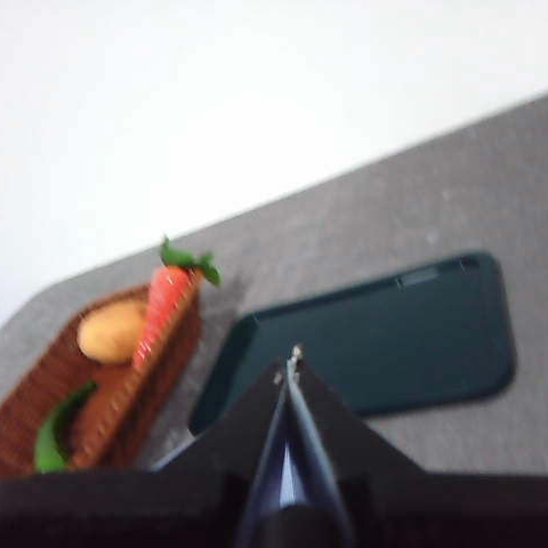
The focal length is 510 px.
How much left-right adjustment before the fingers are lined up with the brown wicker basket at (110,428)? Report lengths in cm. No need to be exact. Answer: Just about 13 centimeters to the left.
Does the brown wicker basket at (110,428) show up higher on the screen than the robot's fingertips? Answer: No.
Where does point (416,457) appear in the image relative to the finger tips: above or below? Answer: In the image, point (416,457) is below the finger tips.
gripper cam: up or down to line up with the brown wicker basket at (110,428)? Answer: Down.
